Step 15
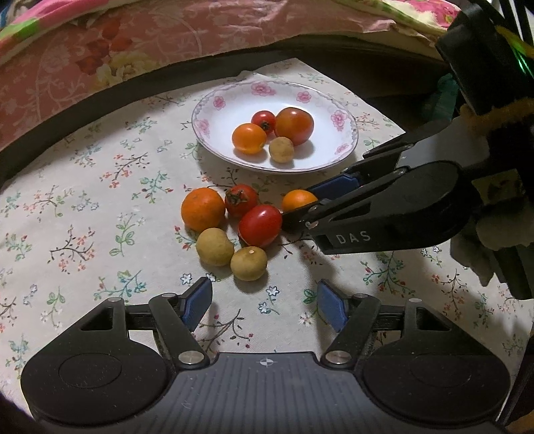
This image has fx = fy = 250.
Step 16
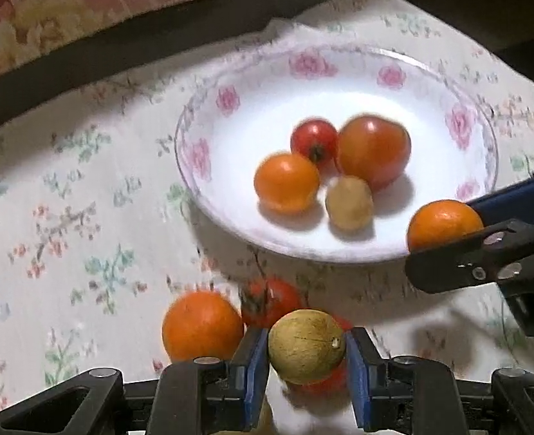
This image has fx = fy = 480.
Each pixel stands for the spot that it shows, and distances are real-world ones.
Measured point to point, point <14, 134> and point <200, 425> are 314 mm apart.
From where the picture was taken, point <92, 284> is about 242 mm away.
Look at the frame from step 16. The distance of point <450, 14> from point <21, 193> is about 498 mm.
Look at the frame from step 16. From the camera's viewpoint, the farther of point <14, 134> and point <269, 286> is point <14, 134>.
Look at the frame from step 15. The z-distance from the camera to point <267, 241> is 188 mm.
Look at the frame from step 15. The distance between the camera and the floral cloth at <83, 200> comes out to 206 mm.
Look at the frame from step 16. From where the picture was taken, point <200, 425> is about 80 mm away.
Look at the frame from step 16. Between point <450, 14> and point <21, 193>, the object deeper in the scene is point <450, 14>.
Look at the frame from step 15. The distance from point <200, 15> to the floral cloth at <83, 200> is 294 mm.
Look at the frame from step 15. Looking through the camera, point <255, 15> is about 289 mm away.
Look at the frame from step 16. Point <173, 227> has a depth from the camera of 265 mm.
